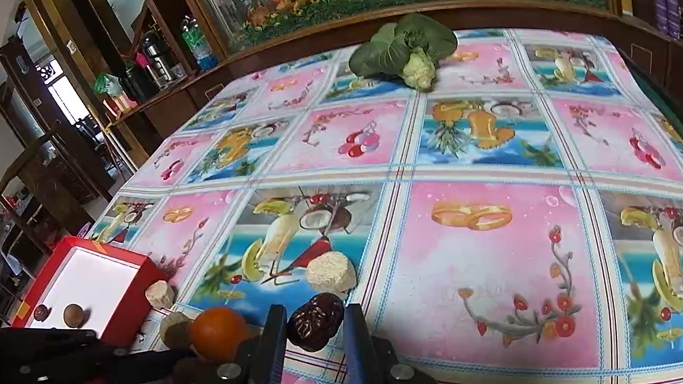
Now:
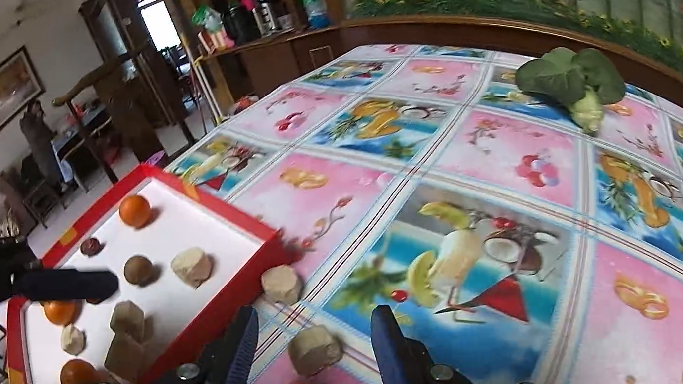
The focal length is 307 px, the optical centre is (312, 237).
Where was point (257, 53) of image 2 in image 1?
[159, 108]
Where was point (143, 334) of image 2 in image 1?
hidden
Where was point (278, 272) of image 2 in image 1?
[155, 286]
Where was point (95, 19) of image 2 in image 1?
[8, 105]
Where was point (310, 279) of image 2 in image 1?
[180, 286]
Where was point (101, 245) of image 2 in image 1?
[48, 310]
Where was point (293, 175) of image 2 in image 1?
[171, 214]
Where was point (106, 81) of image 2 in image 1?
[29, 167]
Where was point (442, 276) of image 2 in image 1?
[266, 255]
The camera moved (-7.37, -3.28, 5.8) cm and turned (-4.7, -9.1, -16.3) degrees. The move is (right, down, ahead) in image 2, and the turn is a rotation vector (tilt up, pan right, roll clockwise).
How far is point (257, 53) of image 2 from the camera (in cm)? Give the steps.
Match in image 1: (159, 108)
Lens distortion: too large to triangulate
Depth by eye ≈ 141.4 cm
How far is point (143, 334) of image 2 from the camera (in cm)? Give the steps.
Match in image 1: hidden, so can't triangulate
Depth by eye ≈ 18.4 cm
